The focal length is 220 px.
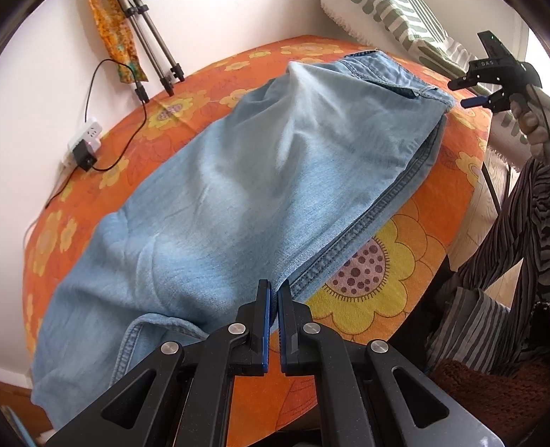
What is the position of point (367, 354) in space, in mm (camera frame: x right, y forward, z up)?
(32, 60, -45)

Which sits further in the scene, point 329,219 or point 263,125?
point 263,125

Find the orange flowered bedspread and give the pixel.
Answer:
(376, 277)

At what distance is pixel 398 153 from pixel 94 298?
1.096 ft

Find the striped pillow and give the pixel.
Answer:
(400, 23)

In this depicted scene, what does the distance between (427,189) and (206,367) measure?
22.4 centimetres

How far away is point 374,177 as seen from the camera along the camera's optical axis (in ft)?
0.521

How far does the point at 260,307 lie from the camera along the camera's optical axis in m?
0.092

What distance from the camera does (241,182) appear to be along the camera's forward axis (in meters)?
0.191

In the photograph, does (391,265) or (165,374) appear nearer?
(165,374)

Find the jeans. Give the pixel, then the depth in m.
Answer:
(263, 179), 0.182 m

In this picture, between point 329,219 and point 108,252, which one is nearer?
point 329,219

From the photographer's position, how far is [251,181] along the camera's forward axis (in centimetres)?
18.8

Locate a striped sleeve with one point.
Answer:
(517, 214)

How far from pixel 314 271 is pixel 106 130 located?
0.604m

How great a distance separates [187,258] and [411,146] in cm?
21.5

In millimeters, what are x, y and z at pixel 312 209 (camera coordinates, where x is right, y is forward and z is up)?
(26, 148, 10)

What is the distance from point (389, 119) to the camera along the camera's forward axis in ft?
0.605

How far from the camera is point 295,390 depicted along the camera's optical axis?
4.52 inches

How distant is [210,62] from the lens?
1.554ft

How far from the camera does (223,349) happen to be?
0.062 metres
